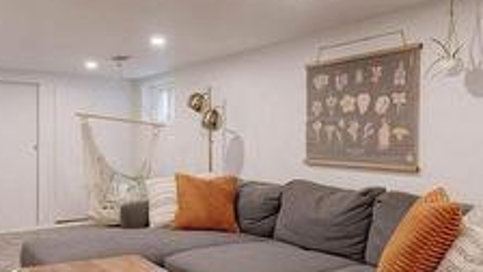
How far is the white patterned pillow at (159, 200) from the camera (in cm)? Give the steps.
Endpoints: (161, 176), (163, 227)
True size: about 40.4 cm
Size in pixels = sqrt((163 - 161)^2 + (227 - 176)^2) = 51 px
Focal length: about 480 px
Distance = focal length * true size / size in pixels = 480 * 40.4 / 51 = 380.2 cm
